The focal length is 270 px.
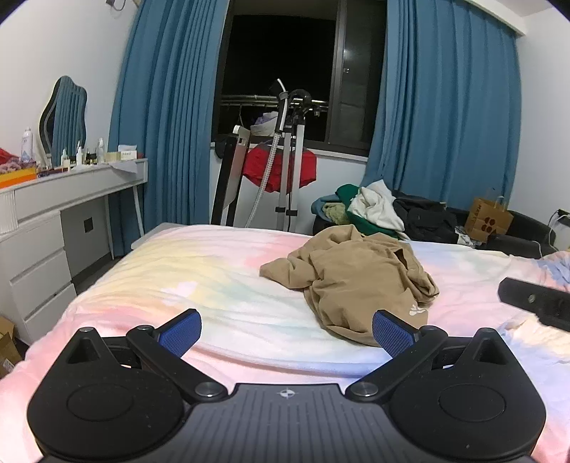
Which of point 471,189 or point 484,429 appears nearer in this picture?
point 484,429

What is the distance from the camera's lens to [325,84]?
69.45 inches

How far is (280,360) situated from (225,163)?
35.64 inches

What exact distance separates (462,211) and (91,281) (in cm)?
280.5

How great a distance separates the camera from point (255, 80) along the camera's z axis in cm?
182.9

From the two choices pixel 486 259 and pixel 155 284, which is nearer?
pixel 155 284

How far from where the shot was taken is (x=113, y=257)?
6.172 feet

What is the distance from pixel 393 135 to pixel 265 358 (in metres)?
1.741

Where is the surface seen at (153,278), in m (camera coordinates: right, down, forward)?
(-0.229, 0.048, 0.396)

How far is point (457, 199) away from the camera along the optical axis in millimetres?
1730

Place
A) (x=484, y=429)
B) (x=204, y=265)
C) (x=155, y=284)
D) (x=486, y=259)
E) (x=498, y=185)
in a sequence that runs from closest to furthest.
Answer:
(x=484, y=429) < (x=155, y=284) < (x=204, y=265) < (x=486, y=259) < (x=498, y=185)

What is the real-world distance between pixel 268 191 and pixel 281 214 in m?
0.159

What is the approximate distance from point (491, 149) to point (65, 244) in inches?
128.68

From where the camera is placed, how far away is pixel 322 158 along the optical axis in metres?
1.765

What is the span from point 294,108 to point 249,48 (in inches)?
48.30

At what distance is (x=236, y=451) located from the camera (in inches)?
1.69

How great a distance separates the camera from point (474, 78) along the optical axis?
1.387m

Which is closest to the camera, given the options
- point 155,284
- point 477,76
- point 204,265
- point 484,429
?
point 484,429

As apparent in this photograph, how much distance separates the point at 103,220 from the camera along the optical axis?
1747 millimetres

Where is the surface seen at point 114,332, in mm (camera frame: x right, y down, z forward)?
(-210, 98, 253)

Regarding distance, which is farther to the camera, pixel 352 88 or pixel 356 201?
pixel 352 88

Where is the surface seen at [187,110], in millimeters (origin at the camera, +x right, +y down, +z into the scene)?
(-744, -998, 1607)

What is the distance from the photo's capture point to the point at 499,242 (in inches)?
41.57
